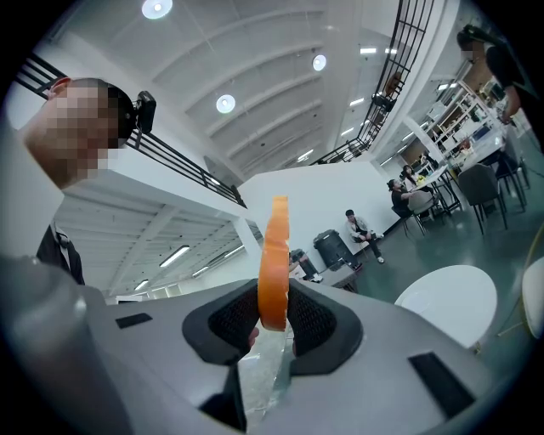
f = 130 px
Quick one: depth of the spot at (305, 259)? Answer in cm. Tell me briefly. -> The camera is separated from the spot at (305, 259) by 253.8 centimetres.
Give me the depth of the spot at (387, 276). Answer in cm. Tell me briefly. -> The range from the camera to the spot at (387, 276) is 150.2 centimetres.
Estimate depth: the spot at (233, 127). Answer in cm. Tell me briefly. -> The camera sees the spot at (233, 127) at a depth of 455.1 centimetres.
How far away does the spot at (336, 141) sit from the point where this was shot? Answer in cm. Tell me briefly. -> Along the camera's viewing axis, the spot at (336, 141) is 680.9 centimetres out.
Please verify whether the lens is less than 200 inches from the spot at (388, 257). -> Yep
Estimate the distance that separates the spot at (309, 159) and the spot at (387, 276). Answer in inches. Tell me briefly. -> A string stretched from the spot at (309, 159) to the spot at (387, 276) would measure 368.7 inches.
